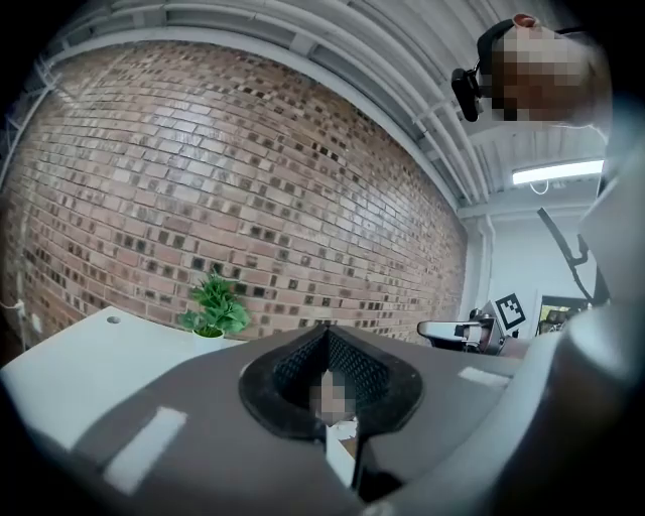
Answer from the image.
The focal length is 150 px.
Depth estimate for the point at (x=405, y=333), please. 1155mm
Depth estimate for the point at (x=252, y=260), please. 595mm
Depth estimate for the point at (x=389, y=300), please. 1019mm
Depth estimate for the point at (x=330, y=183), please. 770mm
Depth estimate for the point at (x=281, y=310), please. 656mm
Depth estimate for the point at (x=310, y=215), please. 721mm
